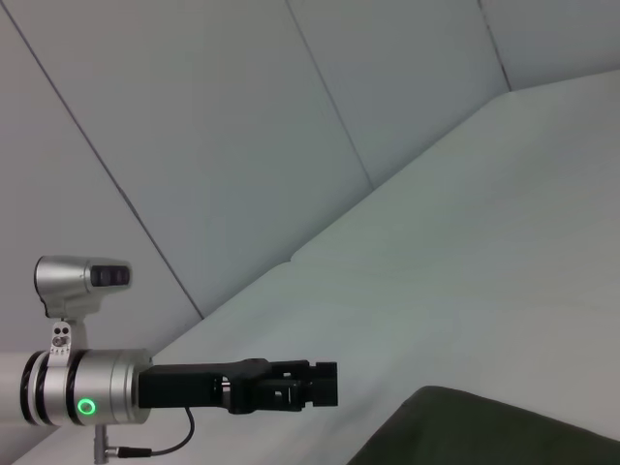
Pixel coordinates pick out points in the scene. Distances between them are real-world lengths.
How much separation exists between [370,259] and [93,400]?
1.481 ft

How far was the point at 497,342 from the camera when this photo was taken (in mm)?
512

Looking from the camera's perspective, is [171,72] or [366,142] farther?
[366,142]

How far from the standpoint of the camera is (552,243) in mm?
612

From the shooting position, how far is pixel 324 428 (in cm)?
52.1

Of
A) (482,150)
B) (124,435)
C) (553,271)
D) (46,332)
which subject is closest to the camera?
(553,271)

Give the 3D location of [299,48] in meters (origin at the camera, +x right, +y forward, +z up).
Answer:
(-0.026, 0.959, 0.303)

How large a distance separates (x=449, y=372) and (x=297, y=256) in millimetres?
464

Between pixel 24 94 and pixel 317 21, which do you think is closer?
pixel 24 94

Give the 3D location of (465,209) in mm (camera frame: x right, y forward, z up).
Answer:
(201, 790, 34)

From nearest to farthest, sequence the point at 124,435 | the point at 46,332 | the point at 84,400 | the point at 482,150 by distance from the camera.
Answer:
the point at 84,400
the point at 124,435
the point at 46,332
the point at 482,150

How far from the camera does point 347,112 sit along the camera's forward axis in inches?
40.17

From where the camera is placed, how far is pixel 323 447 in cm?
49.8

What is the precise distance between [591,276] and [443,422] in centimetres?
20.1

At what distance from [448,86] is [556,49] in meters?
0.195

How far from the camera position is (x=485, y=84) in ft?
3.831

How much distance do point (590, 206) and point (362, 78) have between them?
505 mm

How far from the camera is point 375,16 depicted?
3.365 feet

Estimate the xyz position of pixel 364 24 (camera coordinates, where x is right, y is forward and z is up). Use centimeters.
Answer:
(8.4, 101.6, 36.2)

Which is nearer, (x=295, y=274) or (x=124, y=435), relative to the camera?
(x=124, y=435)

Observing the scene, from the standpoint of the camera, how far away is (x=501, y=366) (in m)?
0.481

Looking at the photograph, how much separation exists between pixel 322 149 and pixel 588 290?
22.41 inches

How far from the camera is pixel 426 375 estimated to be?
51.4 centimetres
